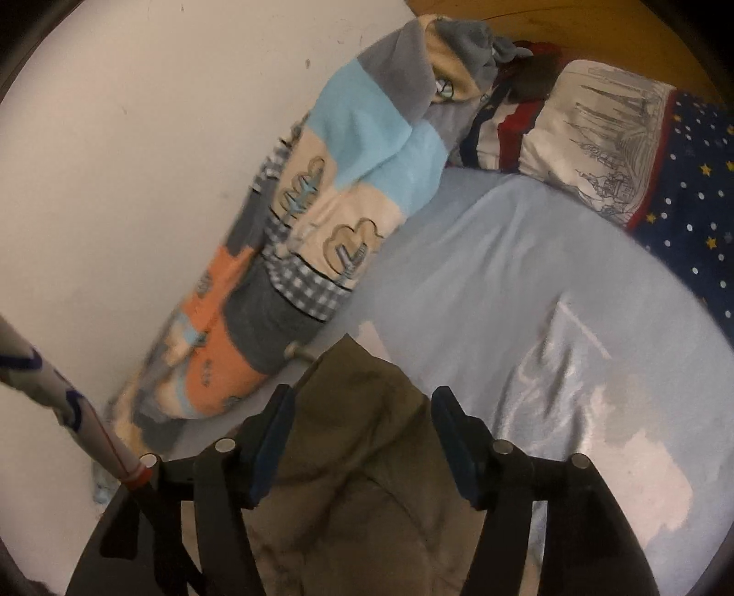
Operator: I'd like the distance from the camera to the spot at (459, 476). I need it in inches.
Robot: Its depth is about 2.9 in.
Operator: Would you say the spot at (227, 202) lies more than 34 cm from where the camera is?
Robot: yes
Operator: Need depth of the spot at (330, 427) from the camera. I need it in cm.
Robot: It's 15.9 cm away.
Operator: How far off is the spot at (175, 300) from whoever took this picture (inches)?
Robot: About 32.1 in.
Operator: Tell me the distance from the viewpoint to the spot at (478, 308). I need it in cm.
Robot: Looks like 28.2 cm.
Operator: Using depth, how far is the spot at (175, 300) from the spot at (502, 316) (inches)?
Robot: Somewhere around 37.9 in.
